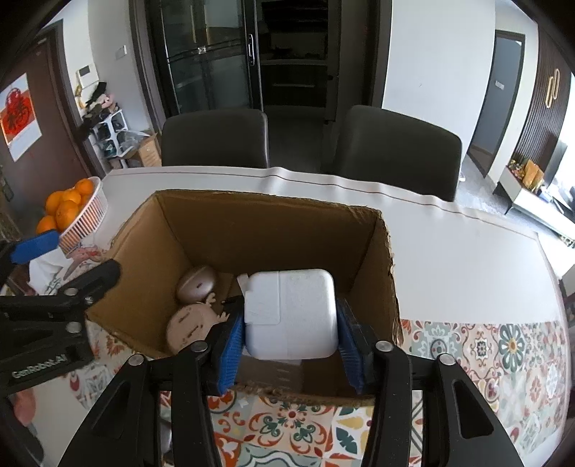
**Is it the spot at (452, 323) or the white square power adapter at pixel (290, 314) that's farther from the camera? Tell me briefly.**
Farther: the spot at (452, 323)

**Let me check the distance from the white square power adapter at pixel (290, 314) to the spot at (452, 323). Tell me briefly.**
About 30.0 cm apart.

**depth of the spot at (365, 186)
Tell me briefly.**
44.1 cm from the camera.

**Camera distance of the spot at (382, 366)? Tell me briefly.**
It's 6.7 cm away.

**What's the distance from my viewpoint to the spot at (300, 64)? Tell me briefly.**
About 220.0 cm.

